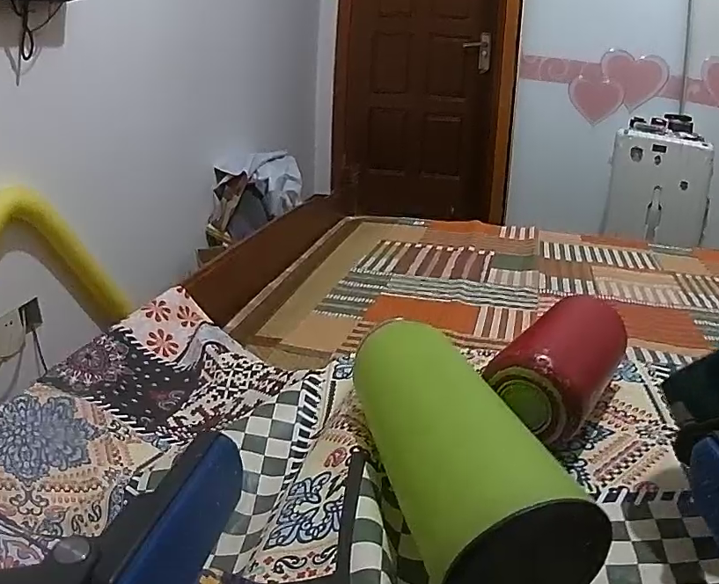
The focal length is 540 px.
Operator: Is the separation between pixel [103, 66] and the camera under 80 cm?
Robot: No
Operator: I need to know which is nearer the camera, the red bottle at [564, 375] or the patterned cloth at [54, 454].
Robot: red bottle
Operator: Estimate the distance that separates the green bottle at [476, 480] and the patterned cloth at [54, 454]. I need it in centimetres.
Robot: 34.2
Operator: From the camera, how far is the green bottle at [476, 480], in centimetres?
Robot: 17.0
